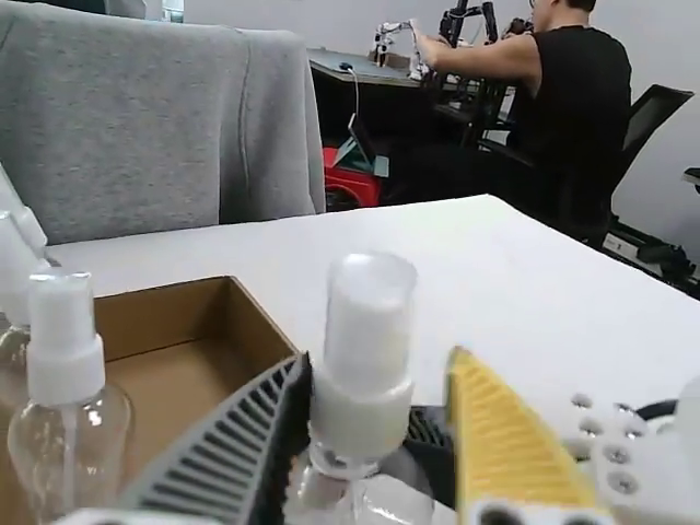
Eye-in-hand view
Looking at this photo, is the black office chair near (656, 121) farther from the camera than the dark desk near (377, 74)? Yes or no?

No.

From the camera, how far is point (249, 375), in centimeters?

33.9 cm.

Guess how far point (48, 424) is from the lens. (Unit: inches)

6.6 in.

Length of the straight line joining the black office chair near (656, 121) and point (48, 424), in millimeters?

1795 mm.

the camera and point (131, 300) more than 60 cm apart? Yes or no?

No.

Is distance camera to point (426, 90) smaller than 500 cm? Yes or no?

Yes.

